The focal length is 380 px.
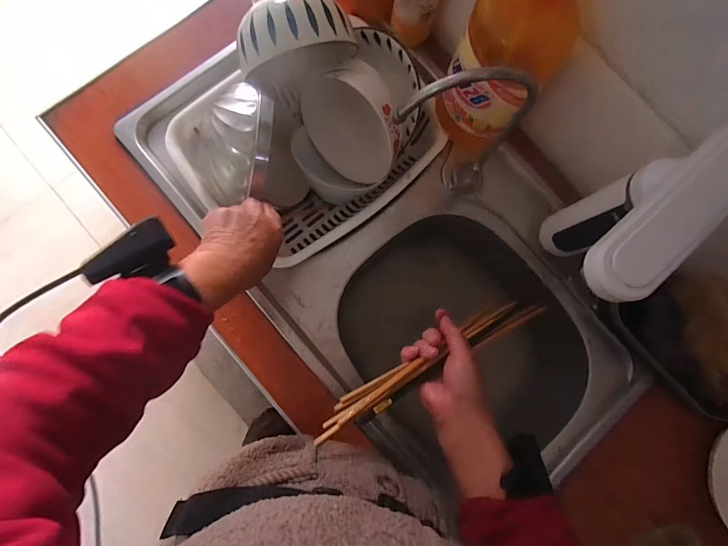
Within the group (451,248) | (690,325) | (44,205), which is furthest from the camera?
(44,205)

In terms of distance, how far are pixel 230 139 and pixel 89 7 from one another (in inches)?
56.09

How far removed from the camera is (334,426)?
0.37m

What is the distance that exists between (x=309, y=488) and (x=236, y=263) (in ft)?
0.68

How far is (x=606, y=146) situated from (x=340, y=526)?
480 mm

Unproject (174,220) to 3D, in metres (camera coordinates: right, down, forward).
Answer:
(-0.242, -0.067, 0.480)

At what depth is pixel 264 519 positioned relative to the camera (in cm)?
22.3

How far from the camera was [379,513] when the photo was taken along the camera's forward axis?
244 millimetres

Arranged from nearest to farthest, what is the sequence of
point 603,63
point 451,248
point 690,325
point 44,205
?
point 603,63 < point 690,325 < point 451,248 < point 44,205

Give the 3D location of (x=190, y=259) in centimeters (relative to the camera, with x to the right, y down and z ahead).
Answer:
(-15.2, -1.2, 32.8)

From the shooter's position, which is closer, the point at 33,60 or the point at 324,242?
the point at 324,242

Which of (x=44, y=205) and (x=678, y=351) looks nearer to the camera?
(x=678, y=351)

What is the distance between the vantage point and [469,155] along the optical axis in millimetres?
525

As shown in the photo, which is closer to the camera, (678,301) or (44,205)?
(678,301)

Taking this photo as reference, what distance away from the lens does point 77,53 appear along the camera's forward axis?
1280mm

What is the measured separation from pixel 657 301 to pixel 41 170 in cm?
163.4

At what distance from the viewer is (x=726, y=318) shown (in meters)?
0.42

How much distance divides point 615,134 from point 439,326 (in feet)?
0.97

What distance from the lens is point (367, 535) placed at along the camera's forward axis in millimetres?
219

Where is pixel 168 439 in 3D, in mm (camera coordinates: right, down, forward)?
(-578, 492, 1113)

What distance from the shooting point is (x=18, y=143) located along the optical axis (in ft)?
4.12

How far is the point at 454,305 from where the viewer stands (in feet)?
2.16

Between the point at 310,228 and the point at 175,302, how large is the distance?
0.30m
